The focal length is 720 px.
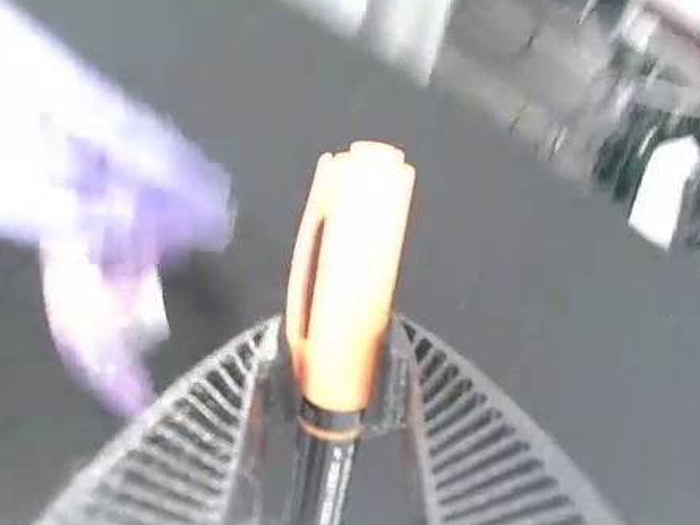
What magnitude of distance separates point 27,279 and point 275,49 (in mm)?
172

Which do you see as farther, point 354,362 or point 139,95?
point 139,95

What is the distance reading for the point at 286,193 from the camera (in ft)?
1.175

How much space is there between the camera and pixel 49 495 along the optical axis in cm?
29.1

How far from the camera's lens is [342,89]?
38.8 centimetres

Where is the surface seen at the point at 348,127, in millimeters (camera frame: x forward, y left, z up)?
(380, 1, 72)

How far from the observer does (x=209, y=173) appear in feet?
1.158

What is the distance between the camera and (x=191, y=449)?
99 millimetres

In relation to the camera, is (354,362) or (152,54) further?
(152,54)

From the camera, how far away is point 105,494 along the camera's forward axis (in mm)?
91

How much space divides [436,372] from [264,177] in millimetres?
258

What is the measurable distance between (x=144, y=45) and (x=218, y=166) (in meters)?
0.078

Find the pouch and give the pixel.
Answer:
(16, 176)

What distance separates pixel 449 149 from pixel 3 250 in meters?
0.223

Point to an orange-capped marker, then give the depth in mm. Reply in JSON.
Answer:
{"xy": [348, 271], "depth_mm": 126}

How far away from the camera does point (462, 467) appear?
0.095m

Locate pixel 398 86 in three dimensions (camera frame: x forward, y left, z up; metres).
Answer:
(0.397, -0.027, 0.099)

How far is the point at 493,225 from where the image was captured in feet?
1.238

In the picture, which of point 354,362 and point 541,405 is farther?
point 541,405
